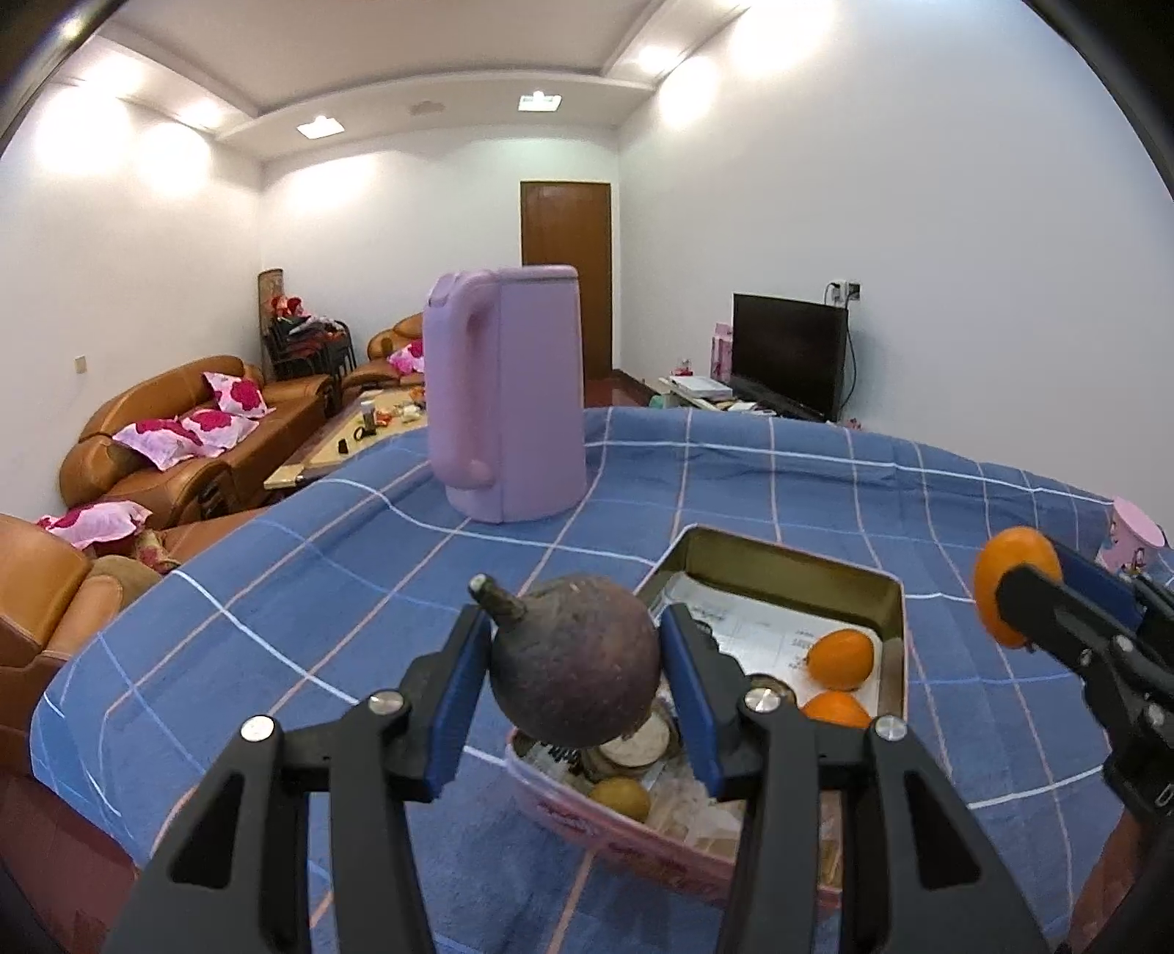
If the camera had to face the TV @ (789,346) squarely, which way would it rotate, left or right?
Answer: right
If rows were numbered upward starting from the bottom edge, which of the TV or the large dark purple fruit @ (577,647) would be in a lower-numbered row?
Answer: the large dark purple fruit
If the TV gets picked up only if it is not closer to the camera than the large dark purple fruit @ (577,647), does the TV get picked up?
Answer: yes
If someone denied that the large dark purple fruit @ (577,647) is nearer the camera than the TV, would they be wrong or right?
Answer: wrong
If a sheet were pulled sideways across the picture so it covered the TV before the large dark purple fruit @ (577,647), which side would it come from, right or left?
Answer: right
